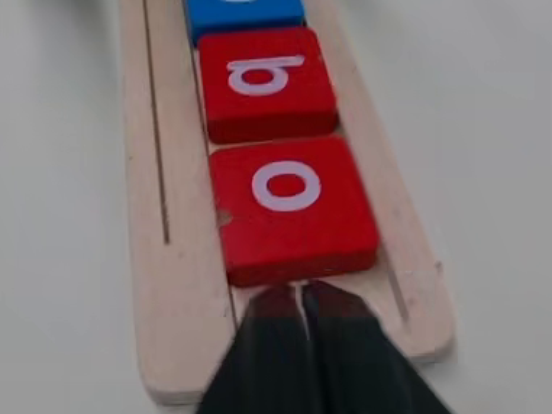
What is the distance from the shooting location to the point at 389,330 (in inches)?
4.22

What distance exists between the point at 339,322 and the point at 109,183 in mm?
73

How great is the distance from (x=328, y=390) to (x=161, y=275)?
0.177 ft

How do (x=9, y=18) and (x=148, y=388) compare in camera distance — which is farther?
(x=9, y=18)

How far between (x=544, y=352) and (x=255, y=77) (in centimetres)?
8.4

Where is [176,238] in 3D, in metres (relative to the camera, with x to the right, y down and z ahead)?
(-0.021, 0.006, 0.117)

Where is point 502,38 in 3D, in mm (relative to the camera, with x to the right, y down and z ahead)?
(63, -47, 167)

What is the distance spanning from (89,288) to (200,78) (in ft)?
0.192

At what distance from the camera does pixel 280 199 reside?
0.380 ft

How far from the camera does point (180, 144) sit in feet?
0.433

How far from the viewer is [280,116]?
128 millimetres

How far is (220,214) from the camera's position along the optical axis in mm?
114

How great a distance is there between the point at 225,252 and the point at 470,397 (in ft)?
0.174

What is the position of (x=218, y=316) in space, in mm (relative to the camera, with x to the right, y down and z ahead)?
(-11, 21, 107)

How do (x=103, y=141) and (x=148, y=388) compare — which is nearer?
(x=148, y=388)

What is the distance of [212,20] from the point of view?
145mm

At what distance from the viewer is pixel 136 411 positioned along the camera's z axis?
0.102m

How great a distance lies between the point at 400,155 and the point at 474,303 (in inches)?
1.58

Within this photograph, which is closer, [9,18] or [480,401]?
[480,401]

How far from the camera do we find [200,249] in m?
0.115

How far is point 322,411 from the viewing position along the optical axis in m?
0.065
